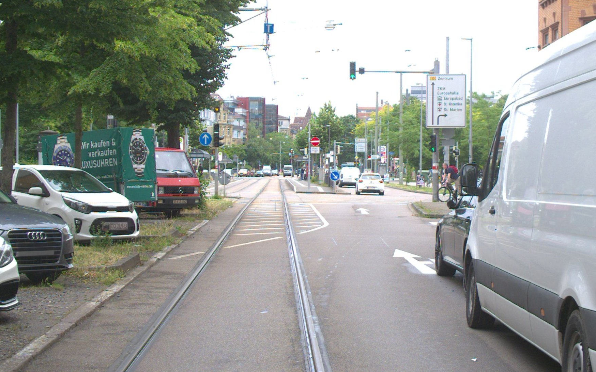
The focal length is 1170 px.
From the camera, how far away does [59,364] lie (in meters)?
8.90

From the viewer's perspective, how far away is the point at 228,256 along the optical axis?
2002 cm

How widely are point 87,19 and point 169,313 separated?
7291mm

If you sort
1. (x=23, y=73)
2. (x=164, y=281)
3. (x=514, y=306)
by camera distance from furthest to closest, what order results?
(x=23, y=73) → (x=164, y=281) → (x=514, y=306)

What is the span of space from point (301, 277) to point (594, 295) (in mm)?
9804

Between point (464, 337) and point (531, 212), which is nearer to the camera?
point (531, 212)

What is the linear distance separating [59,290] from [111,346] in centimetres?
376

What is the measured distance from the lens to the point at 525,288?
8704 mm

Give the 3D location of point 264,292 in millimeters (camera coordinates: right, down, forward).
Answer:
(-401, 1290, 14209)

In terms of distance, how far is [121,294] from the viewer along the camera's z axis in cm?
1353

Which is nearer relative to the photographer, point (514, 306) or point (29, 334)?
point (514, 306)

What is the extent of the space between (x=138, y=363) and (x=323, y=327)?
105 inches

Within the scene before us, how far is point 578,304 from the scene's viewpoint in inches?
272

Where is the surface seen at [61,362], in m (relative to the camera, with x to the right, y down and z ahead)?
(-1.82, 1.35, 9.02)

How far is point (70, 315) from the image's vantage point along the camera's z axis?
11605 millimetres

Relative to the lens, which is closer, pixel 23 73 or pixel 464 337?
pixel 464 337

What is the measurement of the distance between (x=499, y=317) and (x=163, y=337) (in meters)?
2.98

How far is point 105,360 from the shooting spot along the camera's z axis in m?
9.10

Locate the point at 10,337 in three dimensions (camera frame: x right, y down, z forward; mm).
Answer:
(-2477, 1302, 10068)

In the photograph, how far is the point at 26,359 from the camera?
8.93 meters

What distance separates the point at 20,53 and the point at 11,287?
10.8m

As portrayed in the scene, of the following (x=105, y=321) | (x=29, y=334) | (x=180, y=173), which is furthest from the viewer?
(x=180, y=173)

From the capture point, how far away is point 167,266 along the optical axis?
17.7 meters
